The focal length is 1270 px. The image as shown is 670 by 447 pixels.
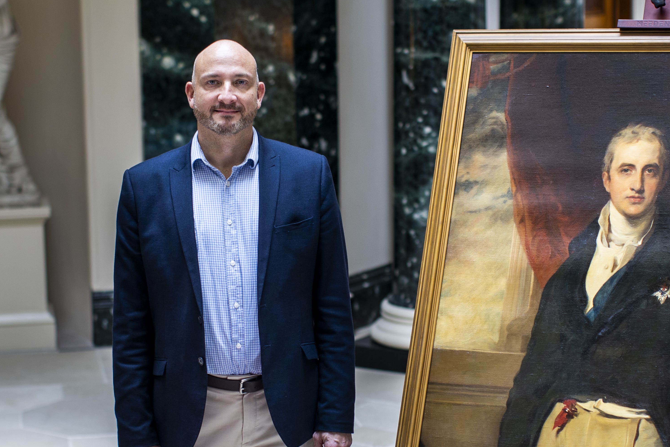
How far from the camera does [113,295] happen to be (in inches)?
138

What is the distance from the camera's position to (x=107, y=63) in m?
7.56

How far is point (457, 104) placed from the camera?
292 cm

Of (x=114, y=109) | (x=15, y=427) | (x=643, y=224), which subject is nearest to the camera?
(x=643, y=224)

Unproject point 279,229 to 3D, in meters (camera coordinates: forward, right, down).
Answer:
(3.00, -0.13, 0.02)

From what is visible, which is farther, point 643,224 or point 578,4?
point 578,4

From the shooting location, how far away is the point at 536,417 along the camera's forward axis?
2.66 m

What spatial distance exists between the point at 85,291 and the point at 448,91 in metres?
5.67

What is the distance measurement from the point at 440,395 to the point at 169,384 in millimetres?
679

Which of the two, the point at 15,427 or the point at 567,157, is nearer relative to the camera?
the point at 567,157

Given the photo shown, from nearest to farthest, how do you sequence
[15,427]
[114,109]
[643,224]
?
[643,224]
[15,427]
[114,109]

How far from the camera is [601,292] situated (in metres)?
2.68

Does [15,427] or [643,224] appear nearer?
[643,224]

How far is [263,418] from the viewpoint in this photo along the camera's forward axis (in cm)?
305

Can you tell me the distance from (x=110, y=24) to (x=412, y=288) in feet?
7.76

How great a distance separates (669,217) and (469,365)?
20.7 inches

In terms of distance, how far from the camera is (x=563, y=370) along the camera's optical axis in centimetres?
267

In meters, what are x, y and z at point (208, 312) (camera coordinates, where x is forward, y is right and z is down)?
(3.00, -0.30, 0.21)

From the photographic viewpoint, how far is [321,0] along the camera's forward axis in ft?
25.1

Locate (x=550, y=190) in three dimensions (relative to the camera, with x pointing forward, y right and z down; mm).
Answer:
(2790, 474, -73)

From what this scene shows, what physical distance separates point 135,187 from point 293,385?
0.61 metres

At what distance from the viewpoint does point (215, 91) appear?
9.38ft

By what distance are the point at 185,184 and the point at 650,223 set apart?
1.08m
